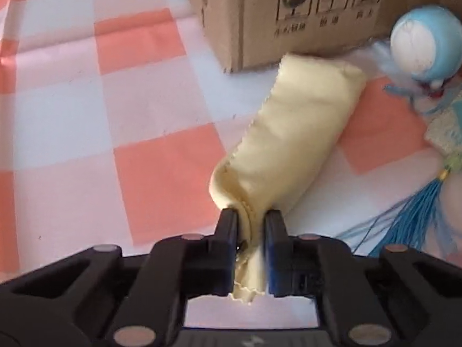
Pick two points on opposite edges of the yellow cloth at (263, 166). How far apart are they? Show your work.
True size ≈ 3.7 cm
Edges: (232, 151), (307, 188)
Apparent size = √((307 - 232)² + (188 - 151)²) = 84 px
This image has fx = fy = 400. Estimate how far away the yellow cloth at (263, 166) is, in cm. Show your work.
Distance from the camera = focal length · true size / apparent size = 400 · 3.7 / 84 = 17.6 cm
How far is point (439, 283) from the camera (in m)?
0.077
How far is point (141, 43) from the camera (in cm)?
24.9
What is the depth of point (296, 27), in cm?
21.7
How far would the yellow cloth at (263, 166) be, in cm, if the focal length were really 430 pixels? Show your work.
Distance from the camera = focal length · true size / apparent size = 430 · 3.7 / 84 = 18.9 cm
